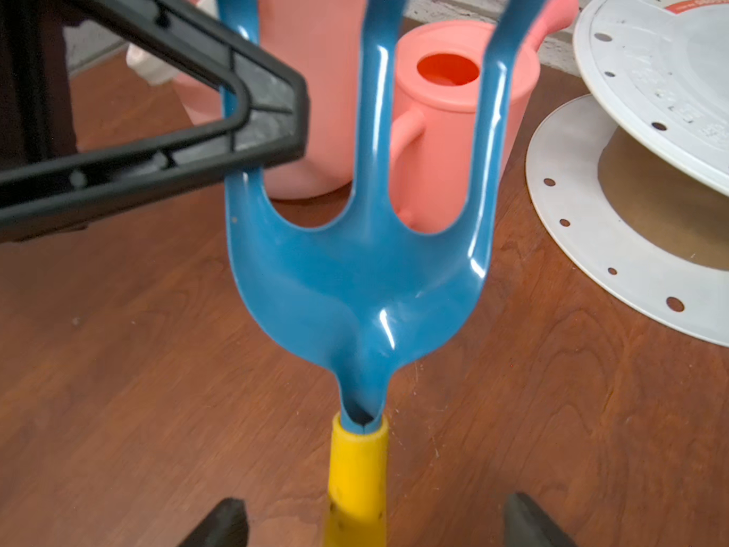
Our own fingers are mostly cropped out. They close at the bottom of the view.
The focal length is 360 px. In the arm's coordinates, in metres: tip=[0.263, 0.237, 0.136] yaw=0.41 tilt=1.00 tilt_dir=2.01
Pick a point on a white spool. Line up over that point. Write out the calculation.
White spool: at (712, 309)
Where the gripper would land: (380, 518)
Offset right in the picture ≈ 0.243 m
Offset up in the picture ≈ 0.138 m
Picture right, in the arm's axes = (cos(yaw), sin(yaw)) = (cos(0.41), sin(0.41)) = (0.917, 0.399)
Picture up, in the arm's axes = (-sin(yaw), cos(yaw)) = (-0.399, 0.917)
Move = offset right × picture right + offset up × picture up = 0.243 × (0.917, 0.399) + 0.138 × (-0.399, 0.917) = (0.168, 0.224) m
Goal = tip + move = (0.263, 0.237) + (0.168, 0.224) = (0.431, 0.461) m
Distance to move = √(0.168² + 0.224²) = 0.280 m
Lined up to begin with (within 0.02 m)? 0.280 ≥ 0.02, so no
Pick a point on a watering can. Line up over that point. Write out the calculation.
Watering can: at (453, 132)
Where the gripper would land: (380, 518)
Offset right in the picture ≈ 0.042 m
Offset up in the picture ≈ 0.201 m
Picture right, in the arm's axes = (cos(yaw), sin(yaw)) = (cos(0.41), sin(0.41)) = (0.917, 0.399)
Picture up, in the arm's axes = (-sin(yaw), cos(yaw)) = (-0.399, 0.917)
Move = offset right × picture right + offset up × picture up = 0.042 × (0.917, 0.399) + 0.201 × (-0.399, 0.917) = (-0.042, 0.201) m
Goal = tip + move = (0.263, 0.237) + (-0.042, 0.201) = (0.221, 0.438) m
Distance to move = √((-0.042)² + 0.201²) = 0.205 m
Lined up to begin with (within 0.02 m)? 0.205 ≥ 0.02, so no
